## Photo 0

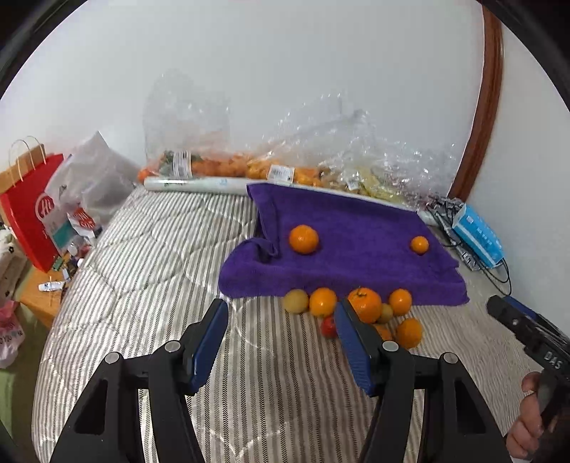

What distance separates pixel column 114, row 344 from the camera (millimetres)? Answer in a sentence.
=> Pixel column 114, row 344 has a depth from the camera of 164 millimeters.
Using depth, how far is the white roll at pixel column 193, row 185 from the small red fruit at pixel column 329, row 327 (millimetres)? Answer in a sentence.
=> The white roll at pixel column 193, row 185 and the small red fruit at pixel column 329, row 327 are 344 millimeters apart.
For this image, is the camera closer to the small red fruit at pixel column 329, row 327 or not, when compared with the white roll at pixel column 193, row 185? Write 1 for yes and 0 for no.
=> 1
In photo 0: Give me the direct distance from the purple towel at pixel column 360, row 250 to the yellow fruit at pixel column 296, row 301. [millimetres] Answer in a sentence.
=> In the real scene, the purple towel at pixel column 360, row 250 and the yellow fruit at pixel column 296, row 301 are separated by 160 millimeters, point to point.
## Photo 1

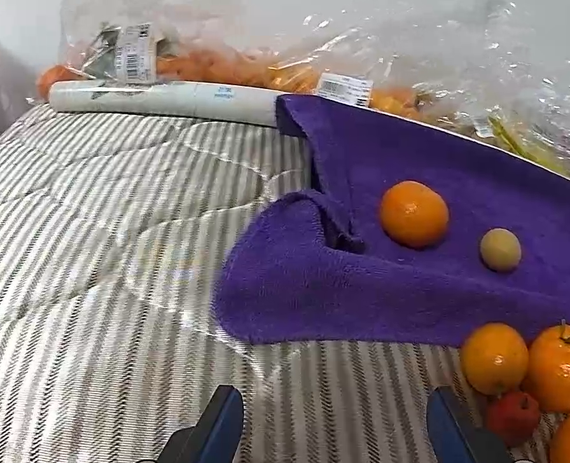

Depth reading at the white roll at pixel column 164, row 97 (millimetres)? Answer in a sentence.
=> Relative to the camera, the white roll at pixel column 164, row 97 sits at a depth of 322 millimeters.
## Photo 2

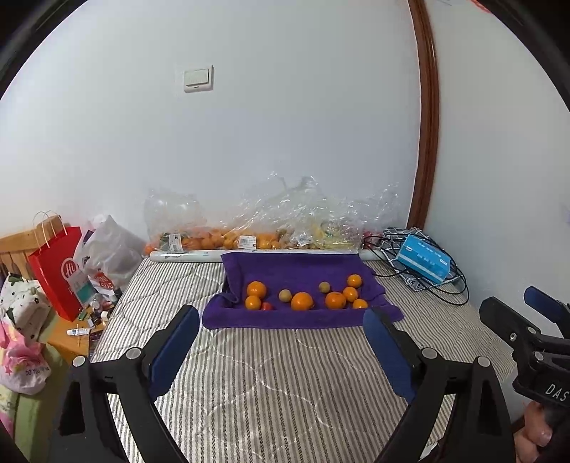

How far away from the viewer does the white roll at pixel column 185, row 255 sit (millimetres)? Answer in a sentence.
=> From the lens, the white roll at pixel column 185, row 255 is about 554 millimeters away.
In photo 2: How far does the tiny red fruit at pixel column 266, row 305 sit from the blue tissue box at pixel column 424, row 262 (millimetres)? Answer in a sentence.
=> A straight line from the blue tissue box at pixel column 424, row 262 to the tiny red fruit at pixel column 266, row 305 would be 429 millimeters long.
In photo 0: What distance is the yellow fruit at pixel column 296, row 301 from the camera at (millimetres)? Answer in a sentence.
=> The camera is separated from the yellow fruit at pixel column 296, row 301 by 228 millimeters.
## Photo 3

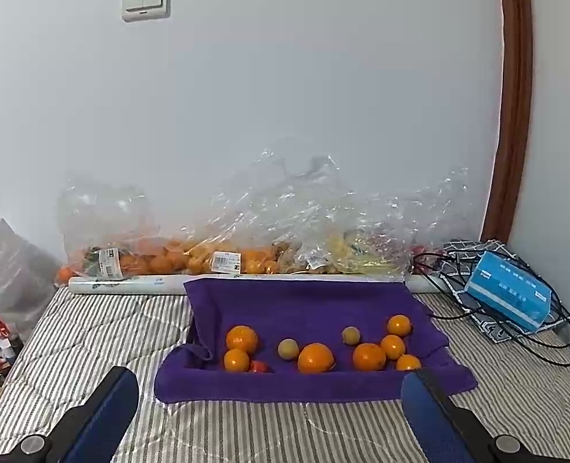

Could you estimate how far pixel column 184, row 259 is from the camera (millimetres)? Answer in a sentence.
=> In camera coordinates, pixel column 184, row 259 has a depth of 632 millimeters.
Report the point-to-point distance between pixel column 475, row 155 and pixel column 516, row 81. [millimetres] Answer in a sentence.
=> The direct distance between pixel column 475, row 155 and pixel column 516, row 81 works out to 223 millimeters.
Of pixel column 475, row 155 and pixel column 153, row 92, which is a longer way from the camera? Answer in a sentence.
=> Depth comparison of pixel column 475, row 155 and pixel column 153, row 92: the farther is pixel column 475, row 155.
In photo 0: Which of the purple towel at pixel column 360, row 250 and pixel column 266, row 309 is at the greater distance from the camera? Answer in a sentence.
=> From the camera's viewpoint, the farther of the purple towel at pixel column 360, row 250 and pixel column 266, row 309 is the purple towel at pixel column 360, row 250.
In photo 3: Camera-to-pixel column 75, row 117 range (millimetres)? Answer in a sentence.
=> The distance between the lens and pixel column 75, row 117 is 568 millimeters.
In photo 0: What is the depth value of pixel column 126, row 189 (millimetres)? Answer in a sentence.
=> As far as I can tell, pixel column 126, row 189 is 441 millimeters from the camera.
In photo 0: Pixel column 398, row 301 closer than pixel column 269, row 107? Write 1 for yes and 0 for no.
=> 1
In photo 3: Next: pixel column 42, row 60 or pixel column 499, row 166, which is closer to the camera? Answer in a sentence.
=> Between pixel column 42, row 60 and pixel column 499, row 166, the one that comes first in depth is pixel column 42, row 60.
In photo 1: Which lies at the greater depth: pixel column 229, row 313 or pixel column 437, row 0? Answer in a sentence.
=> When pixel column 229, row 313 and pixel column 437, row 0 are compared by camera distance, the farther is pixel column 437, row 0.
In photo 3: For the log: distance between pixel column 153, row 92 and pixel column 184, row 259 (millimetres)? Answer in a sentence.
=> Taking depth into account, pixel column 153, row 92 and pixel column 184, row 259 are 322 millimeters apart.
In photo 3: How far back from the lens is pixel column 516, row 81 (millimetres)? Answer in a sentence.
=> The camera sees pixel column 516, row 81 at a depth of 639 millimeters.
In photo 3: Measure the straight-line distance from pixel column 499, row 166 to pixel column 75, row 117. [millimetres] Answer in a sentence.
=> distance from pixel column 499, row 166 to pixel column 75, row 117 is roughly 941 millimeters
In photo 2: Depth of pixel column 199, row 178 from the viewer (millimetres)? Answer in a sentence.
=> The distance between the lens and pixel column 199, row 178 is 617 millimeters.
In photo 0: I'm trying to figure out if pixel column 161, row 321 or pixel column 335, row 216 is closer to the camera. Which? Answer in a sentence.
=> Between pixel column 161, row 321 and pixel column 335, row 216, the one more in the foreground is pixel column 161, row 321.
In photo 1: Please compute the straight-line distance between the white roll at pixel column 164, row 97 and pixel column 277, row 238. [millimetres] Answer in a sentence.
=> The white roll at pixel column 164, row 97 and pixel column 277, row 238 sit about 228 millimeters from each other.
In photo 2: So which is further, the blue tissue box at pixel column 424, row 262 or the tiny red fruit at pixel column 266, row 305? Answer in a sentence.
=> Looking at the blue tissue box at pixel column 424, row 262 and the tiny red fruit at pixel column 266, row 305, the one further back is the blue tissue box.
